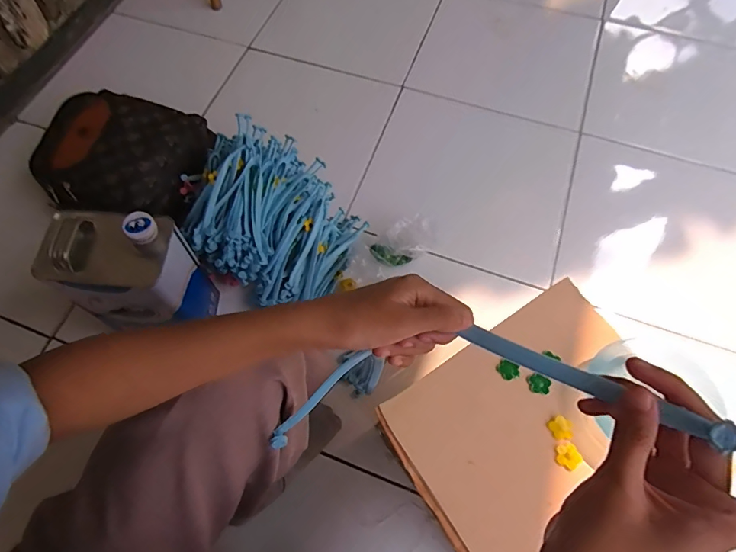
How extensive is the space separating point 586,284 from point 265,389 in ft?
2.127

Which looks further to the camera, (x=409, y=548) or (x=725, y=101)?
(x=725, y=101)

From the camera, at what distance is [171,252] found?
0.543 m

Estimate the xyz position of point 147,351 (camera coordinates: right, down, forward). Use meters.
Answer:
(-0.149, 0.050, 0.274)

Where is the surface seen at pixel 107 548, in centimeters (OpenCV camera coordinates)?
(-20.6, 21.5, 31.9)

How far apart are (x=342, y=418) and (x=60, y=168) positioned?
62.4cm

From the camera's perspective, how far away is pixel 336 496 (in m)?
0.629

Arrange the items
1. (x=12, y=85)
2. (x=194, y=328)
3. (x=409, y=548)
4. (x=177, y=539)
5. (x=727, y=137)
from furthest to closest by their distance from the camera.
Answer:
(x=727, y=137), (x=12, y=85), (x=409, y=548), (x=177, y=539), (x=194, y=328)

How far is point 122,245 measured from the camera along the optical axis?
0.526 m

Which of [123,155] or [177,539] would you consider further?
[123,155]

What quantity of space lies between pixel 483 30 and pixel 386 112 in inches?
14.10

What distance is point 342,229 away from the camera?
78.2cm

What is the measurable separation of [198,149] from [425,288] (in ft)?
2.012

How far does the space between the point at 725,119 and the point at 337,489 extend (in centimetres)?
109.5

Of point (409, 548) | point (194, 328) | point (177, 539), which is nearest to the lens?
point (194, 328)

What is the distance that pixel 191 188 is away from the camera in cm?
74.7

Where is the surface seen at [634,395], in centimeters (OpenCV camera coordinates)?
(13.5, 6.1, 23.4)

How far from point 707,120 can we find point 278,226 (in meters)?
0.957

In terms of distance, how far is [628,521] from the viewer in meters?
0.218

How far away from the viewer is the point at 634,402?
0.766 feet

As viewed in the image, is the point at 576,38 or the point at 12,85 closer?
the point at 12,85

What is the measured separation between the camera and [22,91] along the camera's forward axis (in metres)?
0.862

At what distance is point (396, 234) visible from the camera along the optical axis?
2.511ft
